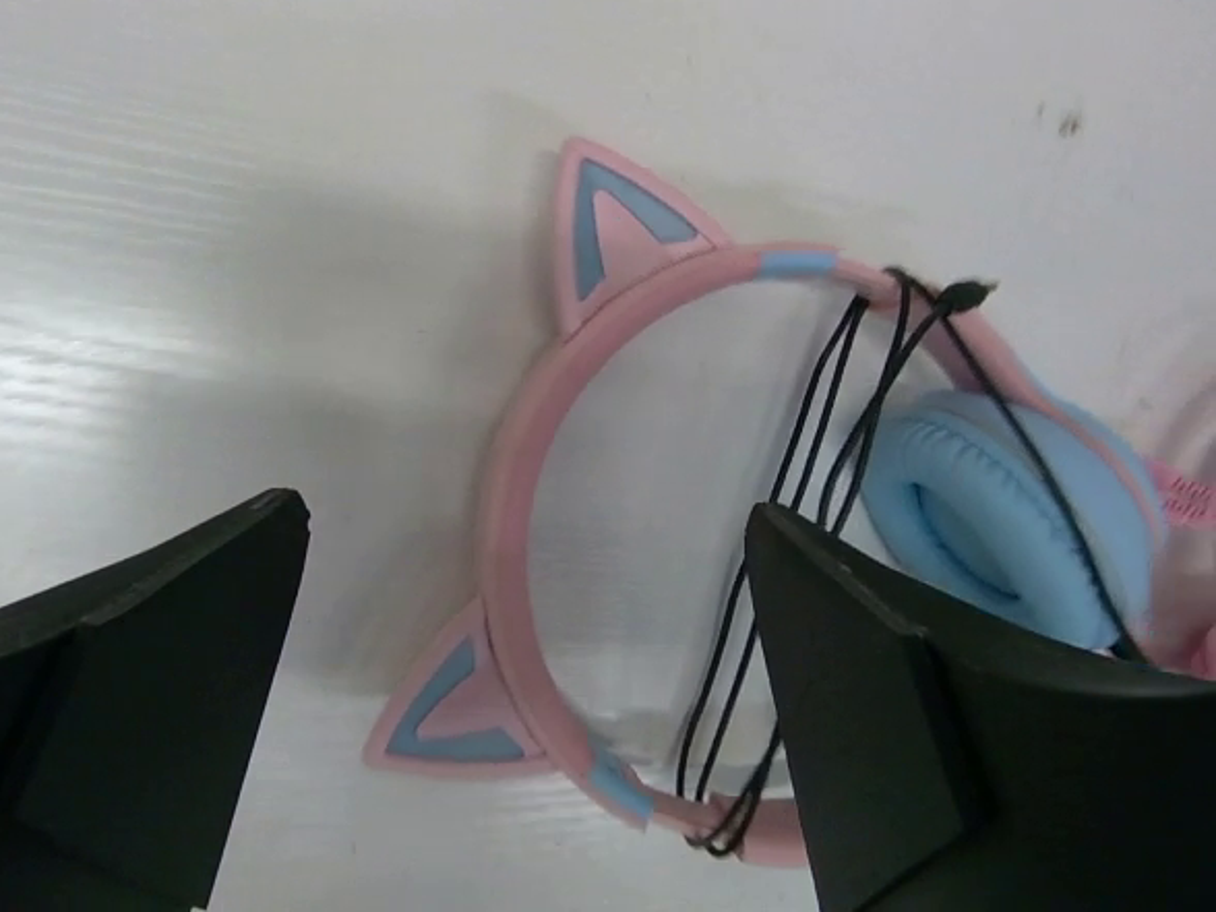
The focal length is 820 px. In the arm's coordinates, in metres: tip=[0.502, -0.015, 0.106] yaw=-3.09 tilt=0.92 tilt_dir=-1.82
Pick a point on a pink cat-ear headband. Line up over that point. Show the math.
Pink cat-ear headband: pixel (515, 542)
Spot straight below the gripper: (425, 475)
Error right in the image ≈ 0.021 m
Error up in the image ≈ -0.017 m
Image right, in the arm's axes = (cos(yaw), sin(yaw)) = (cos(-3.09), sin(-3.09)) = (-0.999, -0.052)
Image up, in the arm's axes = (-sin(yaw), cos(yaw)) = (0.052, -0.999)
Move = error right × image right + error up × image up = 0.021 × (-0.999, -0.052) + (-0.017) × (0.052, -0.999) = (-0.022, 0.016) m
New position = tip + move = (0.502, -0.015) + (-0.022, 0.016) = (0.480, 0.001) m
Distance to move = √((-0.022)² + 0.016²) = 0.027 m
Lined up before the move (within 0.02 m)? 0.027 ≥ 0.02, so no
